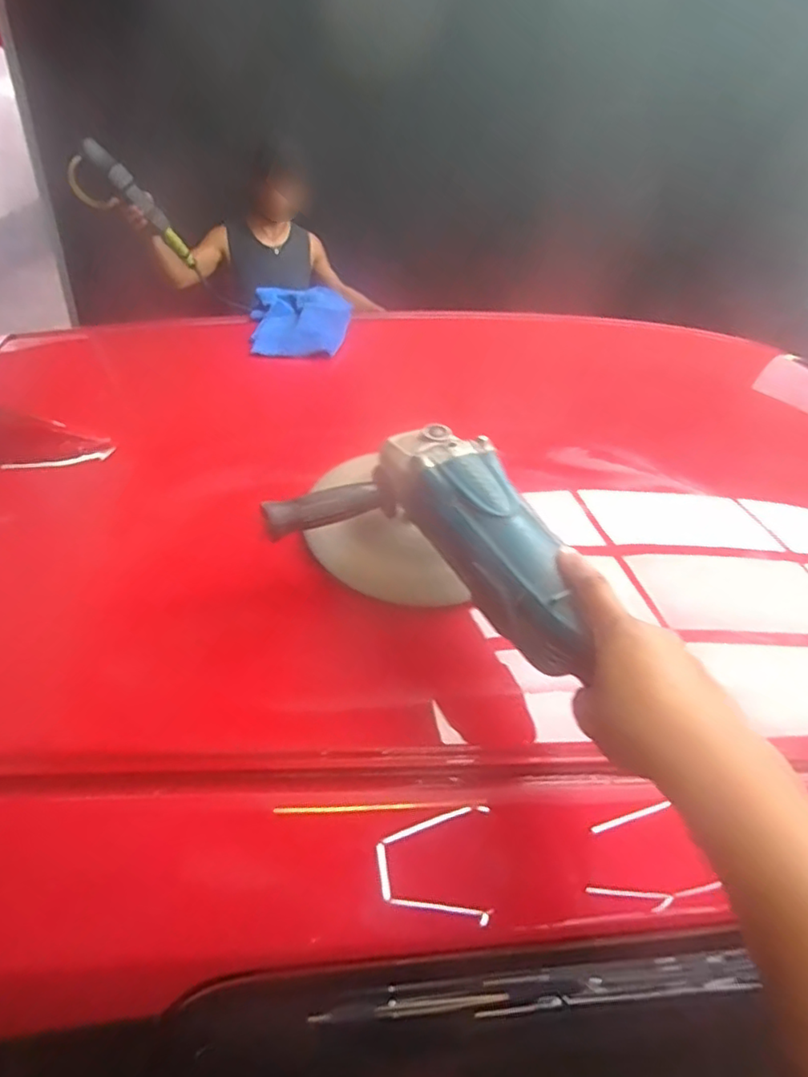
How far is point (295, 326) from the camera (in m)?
1.011
